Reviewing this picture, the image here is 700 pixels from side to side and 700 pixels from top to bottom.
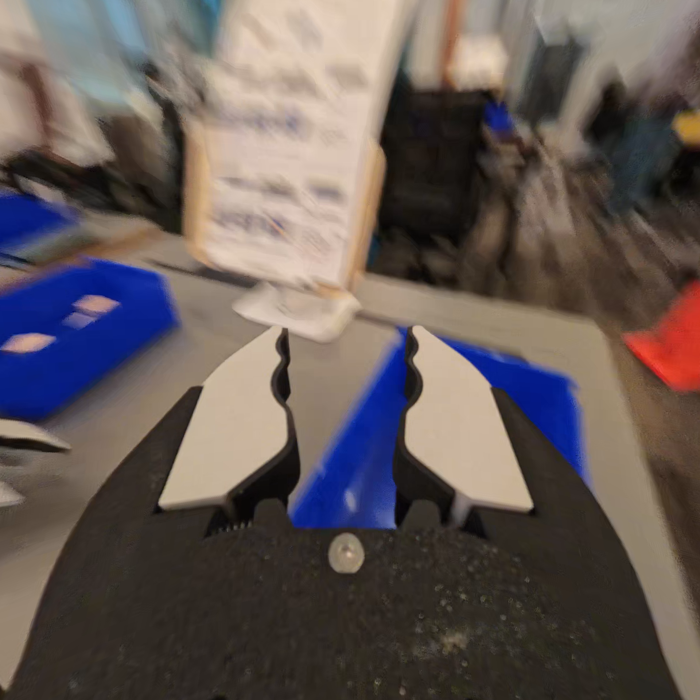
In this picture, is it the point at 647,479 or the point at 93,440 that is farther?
the point at 93,440

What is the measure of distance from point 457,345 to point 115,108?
3120 millimetres

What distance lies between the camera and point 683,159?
3.047 metres

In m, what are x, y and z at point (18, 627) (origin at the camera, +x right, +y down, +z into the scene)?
(-0.291, 0.244, 0.258)

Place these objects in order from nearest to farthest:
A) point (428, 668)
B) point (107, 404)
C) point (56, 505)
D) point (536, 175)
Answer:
point (428, 668) < point (56, 505) < point (107, 404) < point (536, 175)

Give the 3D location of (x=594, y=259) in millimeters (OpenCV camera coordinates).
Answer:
(1986, -732, 2382)

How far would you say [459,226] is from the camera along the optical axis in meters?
1.413

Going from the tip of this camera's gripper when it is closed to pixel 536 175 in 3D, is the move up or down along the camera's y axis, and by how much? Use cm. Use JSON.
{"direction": "up", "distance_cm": 110.4}

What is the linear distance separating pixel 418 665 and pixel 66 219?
1321 mm

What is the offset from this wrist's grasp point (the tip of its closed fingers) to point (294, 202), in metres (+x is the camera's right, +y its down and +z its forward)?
(-0.084, -0.218, 0.308)

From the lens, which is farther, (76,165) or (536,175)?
(536,175)

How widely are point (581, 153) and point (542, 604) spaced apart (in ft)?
20.588

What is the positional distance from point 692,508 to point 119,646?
159.1 cm

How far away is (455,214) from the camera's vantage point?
1.390 m

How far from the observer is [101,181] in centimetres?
113.9

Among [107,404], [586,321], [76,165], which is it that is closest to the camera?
[107,404]

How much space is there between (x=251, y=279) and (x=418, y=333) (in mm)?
699

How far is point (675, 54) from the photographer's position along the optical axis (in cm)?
344.8

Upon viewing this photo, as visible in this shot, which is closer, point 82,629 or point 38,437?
point 82,629

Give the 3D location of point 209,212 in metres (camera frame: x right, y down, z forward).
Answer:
(-0.246, -0.241, 0.515)

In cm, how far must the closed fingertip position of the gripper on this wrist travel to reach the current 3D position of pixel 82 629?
11.9

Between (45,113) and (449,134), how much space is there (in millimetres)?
1423

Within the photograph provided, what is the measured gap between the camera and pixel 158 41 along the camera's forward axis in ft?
14.281

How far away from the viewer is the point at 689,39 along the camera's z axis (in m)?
3.382

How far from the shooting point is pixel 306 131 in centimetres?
43.0

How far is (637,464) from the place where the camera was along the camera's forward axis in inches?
14.44

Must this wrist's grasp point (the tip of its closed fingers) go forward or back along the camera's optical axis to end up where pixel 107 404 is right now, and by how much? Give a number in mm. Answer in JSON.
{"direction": "forward", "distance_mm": 303}
